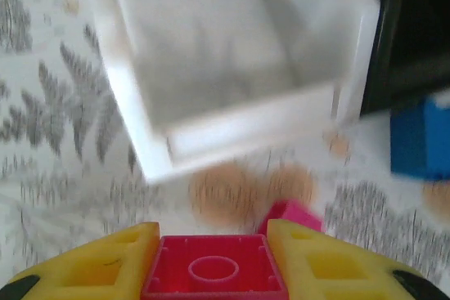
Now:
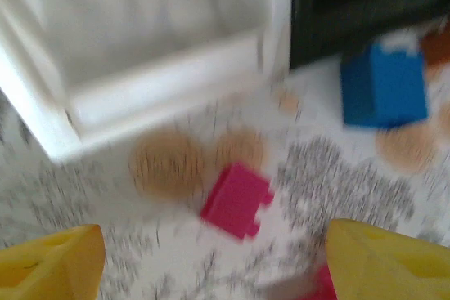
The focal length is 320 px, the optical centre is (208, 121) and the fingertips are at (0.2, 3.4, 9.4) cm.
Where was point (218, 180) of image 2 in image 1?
[270, 213]
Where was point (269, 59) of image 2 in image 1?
[343, 107]
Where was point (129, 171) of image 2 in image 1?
[189, 196]
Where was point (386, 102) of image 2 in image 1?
[437, 155]
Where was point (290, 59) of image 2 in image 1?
[360, 108]
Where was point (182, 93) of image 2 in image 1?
[259, 132]
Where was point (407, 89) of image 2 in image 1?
out of view
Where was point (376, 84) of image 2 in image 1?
[429, 138]
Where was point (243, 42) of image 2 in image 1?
[323, 91]
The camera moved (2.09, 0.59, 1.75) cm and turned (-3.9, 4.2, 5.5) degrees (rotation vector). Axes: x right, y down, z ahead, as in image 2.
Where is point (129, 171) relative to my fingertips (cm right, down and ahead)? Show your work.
In image 1: (189, 196)
Lens distortion: small
Without the rotation = (189, 196) rotated by (3.9, -4.2, -5.5) degrees = (172, 176)
Parallax in x = 172 - 129 = 43 px
Pixels from centre = 172 - 208 = -36 px
Depth = (focal length · move right - pixels from centre · move ahead) / parallax = (320 · 2.09 - (-36) · 1.75) / 43 = (668.8 - (-63)) / 43 = 731.8 / 43 = 17.0 cm
Right of the camera = (x - centre x) · depth / focal length = (129 - 208) · 17.0 / 320 = -4.2 cm
Down from the camera = (y - centre y) · depth / focal length = (171 - 121) · 17.0 / 320 = 2.7 cm
Offset = (right, down, depth) - fingertips = (-4.2, 2.7, 17.0) - (0.2, 3.4, 9.4) = (-4.4, -0.7, 7.6) cm
Between the fingers? no
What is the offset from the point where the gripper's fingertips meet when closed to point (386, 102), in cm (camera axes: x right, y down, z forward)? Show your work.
In image 1: (437, 155)
Lens distortion: small, but the point shifts too little to triangulate reliably
Estimated depth ≈ 16.6 cm
Right of the camera = (x - centre x) · depth / focal length = (386 - 208) · 16.6 / 320 = 9.2 cm
Down from the camera = (y - centre y) · depth / focal length = (102 - 121) · 16.6 / 320 = -1.0 cm
Offset = (right, down, depth) - fingertips = (9.2, -1.0, 16.6) - (0.2, 3.4, 9.4) = (9.0, -4.4, 7.2) cm
Between the fingers? no
